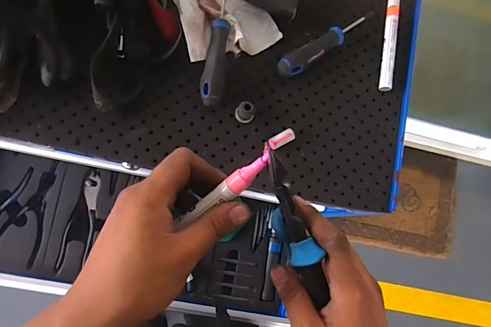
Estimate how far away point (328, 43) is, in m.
0.435
